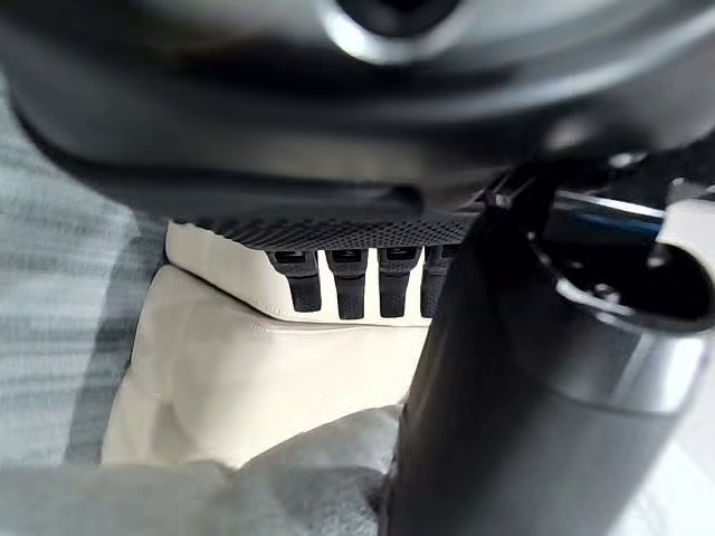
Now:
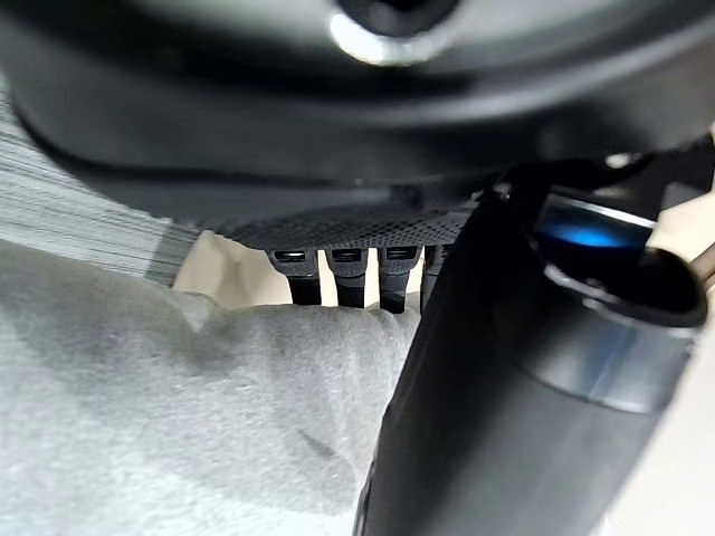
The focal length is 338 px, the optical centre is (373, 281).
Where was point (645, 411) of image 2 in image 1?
moved
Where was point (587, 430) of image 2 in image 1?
moved
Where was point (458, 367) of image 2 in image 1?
on the gripper
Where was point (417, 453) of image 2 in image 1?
on the gripper
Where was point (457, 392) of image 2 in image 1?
on the gripper
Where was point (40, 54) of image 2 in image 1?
on the gripper
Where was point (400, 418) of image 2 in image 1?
on the gripper
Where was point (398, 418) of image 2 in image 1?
on the gripper
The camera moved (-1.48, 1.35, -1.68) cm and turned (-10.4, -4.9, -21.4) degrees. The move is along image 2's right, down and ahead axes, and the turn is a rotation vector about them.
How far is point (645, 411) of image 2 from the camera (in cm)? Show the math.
Match in image 1: it moved, so can't triangulate
Estimated depth ≈ 5.3 cm
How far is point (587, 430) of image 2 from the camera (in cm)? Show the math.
Match in image 1: it moved, so can't triangulate
Estimated depth ≈ 5.5 cm
